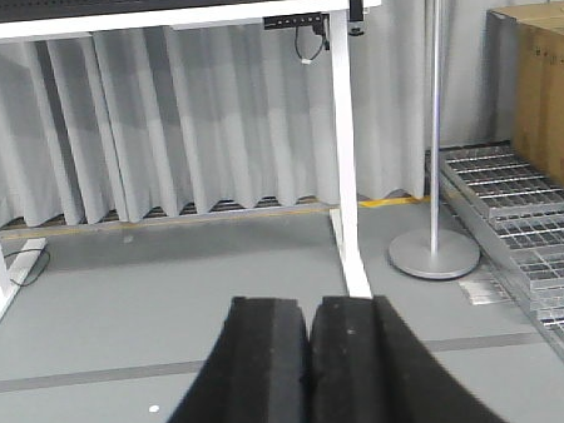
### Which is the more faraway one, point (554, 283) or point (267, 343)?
point (554, 283)

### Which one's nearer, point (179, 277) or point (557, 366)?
point (557, 366)

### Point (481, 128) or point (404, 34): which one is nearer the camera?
point (404, 34)

